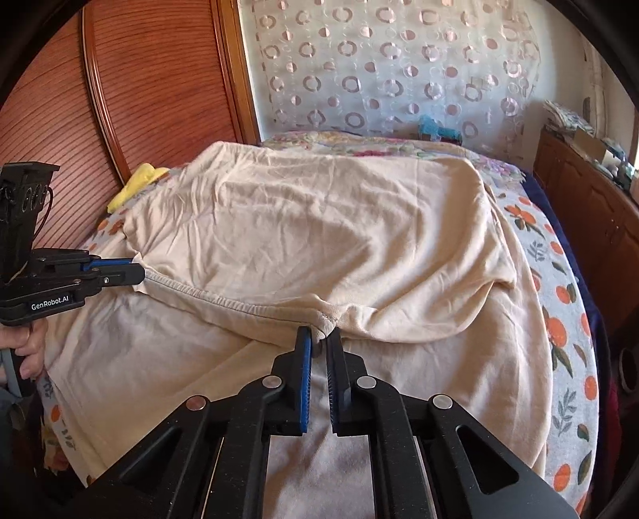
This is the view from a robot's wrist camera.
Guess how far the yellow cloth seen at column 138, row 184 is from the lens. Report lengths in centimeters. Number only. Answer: 63.5
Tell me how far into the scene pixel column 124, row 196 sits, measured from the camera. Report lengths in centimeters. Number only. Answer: 59.5
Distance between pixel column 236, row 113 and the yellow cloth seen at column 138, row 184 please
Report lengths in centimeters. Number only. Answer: 75.6
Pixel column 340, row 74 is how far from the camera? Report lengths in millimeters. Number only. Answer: 1472
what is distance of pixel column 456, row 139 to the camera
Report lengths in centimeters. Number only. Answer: 144.5
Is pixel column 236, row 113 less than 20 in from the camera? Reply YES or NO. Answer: NO
